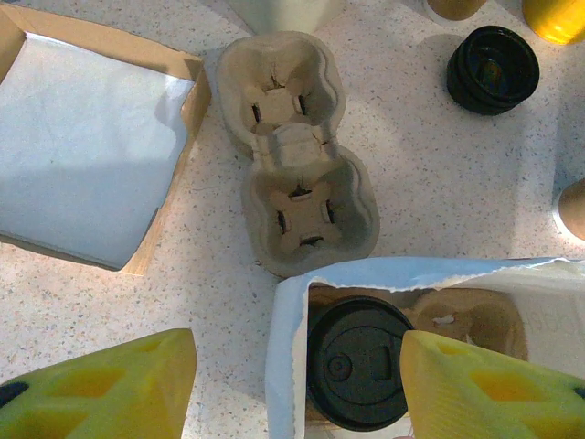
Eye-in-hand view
Give me the range from the camera to the empty pulp cup carrier located at (297,155). In meters, please. Round it. Answer in JSON.
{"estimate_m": 0.29}
Range to point (145,225)? In meters, please. Round it. Answer in JSON.
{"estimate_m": 0.34}
For the log: distance between the empty pulp cup carrier located at (297,155) and point (125,167)? In meters, please. Round it. Answer in JSON.
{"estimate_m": 0.18}
Less than 0.2 metres between the lens and point (390,95)? Answer in JSON.
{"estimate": false}
I need to know which is nearer the camera, point (459,126) or point (193,418). Answer in JSON.
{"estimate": "point (193,418)"}
What's the range from the camera to the paper-lined cardboard box located at (87,151)? In meters, please. Round it. Answer in JSON.
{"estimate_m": 0.35}
Tell me the distance from the viewpoint to point (125,167). In meters, please. Round it. Answer in JSON.
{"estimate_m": 0.35}
